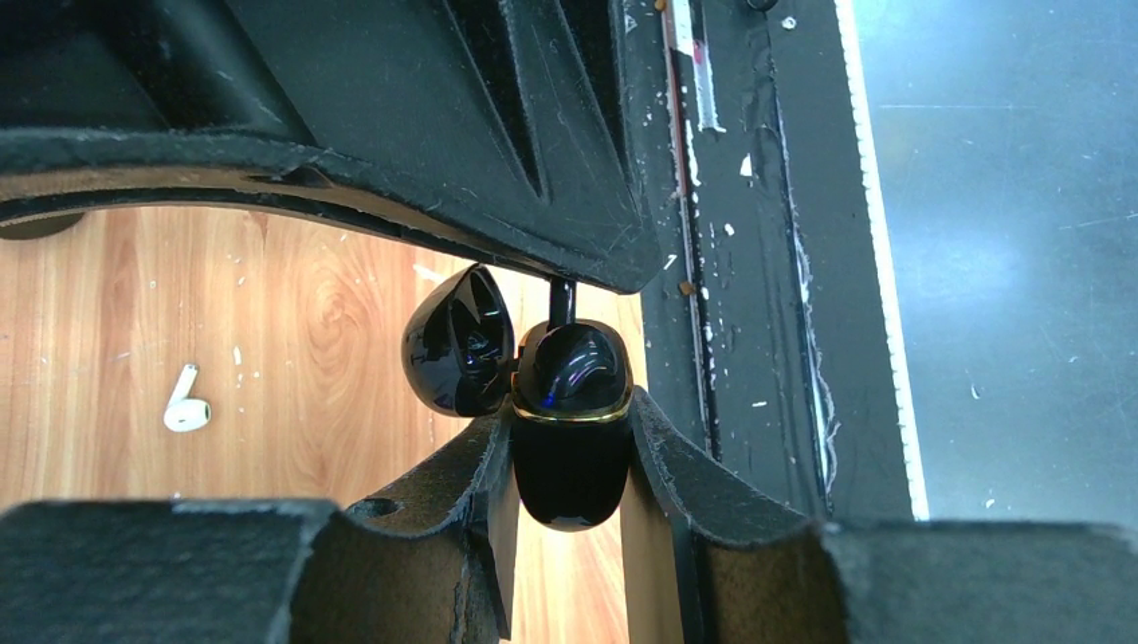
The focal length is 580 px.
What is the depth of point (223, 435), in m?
0.280
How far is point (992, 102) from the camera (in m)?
0.403
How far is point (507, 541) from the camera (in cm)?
9.7
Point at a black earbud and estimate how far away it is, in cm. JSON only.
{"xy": [460, 329], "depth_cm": 10.6}
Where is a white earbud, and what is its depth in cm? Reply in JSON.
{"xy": [187, 409], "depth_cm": 27.3}
